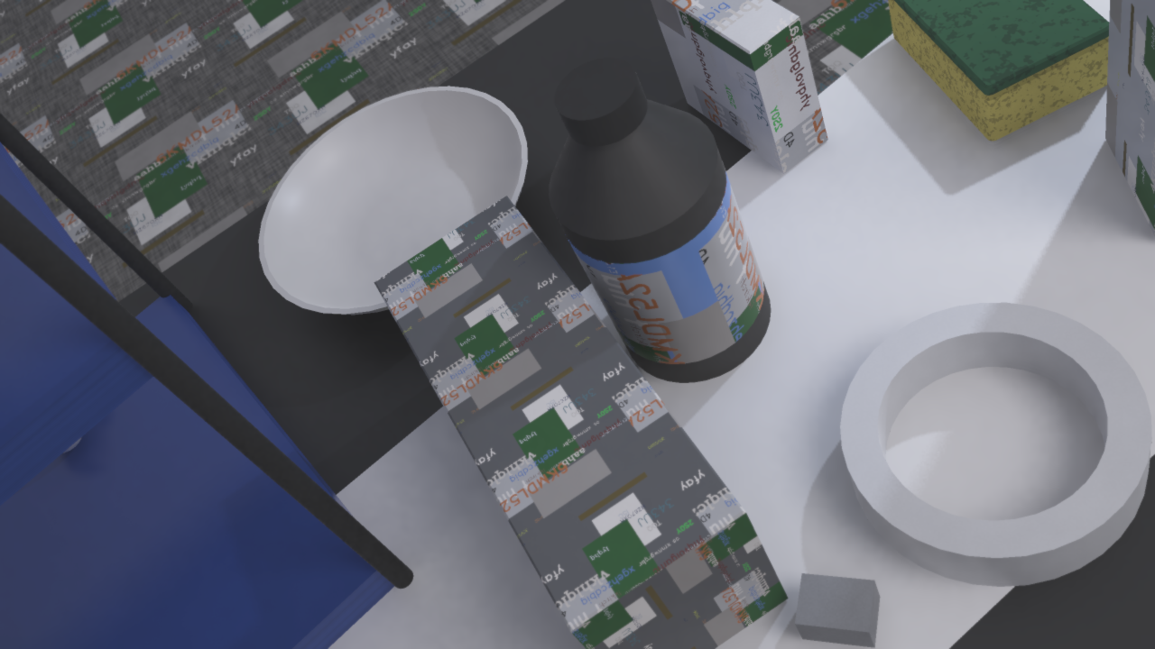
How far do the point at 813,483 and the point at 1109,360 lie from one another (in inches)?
4.46

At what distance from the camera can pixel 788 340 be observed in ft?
1.562

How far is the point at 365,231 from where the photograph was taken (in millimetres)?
599

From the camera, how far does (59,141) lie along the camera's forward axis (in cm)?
225.5

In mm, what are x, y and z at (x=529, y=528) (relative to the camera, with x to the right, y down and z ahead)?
(-16, 68, 380)

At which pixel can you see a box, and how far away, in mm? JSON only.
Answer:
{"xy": [746, 73], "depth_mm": 488}

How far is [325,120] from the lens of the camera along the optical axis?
6.557ft

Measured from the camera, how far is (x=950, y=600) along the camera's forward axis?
1.288 feet

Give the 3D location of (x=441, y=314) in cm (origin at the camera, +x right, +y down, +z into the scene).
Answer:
(-5.4, -0.4, 45.0)

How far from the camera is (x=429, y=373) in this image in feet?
1.424

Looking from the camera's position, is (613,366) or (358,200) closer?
(613,366)

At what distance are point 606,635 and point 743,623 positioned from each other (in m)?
0.065

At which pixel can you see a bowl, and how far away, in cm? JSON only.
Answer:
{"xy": [386, 193], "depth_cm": 61.1}

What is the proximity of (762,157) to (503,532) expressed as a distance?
0.702 ft

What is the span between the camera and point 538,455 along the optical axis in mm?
396

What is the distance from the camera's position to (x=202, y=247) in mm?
643

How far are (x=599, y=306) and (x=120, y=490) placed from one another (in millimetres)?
240

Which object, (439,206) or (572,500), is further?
(439,206)

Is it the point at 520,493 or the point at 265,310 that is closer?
the point at 520,493
